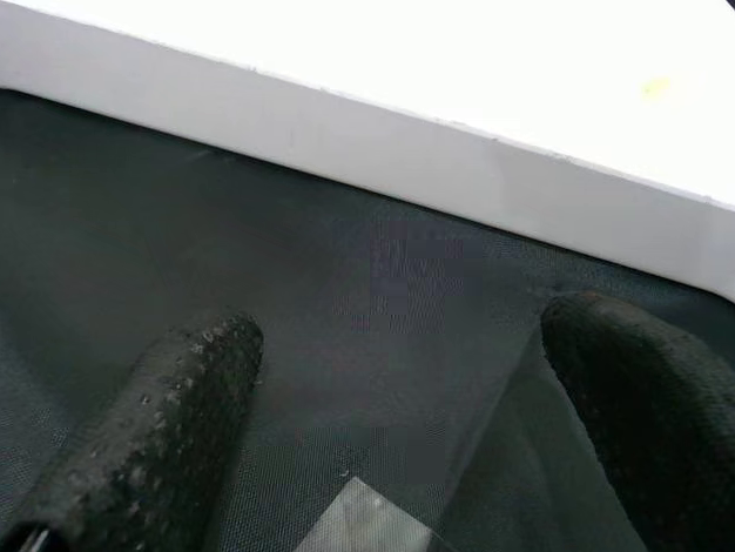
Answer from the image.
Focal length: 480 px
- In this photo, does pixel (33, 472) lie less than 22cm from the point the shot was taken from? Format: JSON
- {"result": true}
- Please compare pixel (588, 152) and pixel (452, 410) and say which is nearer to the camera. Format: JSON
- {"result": "pixel (452, 410)"}
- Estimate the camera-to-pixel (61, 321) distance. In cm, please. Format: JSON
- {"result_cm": 11.3}
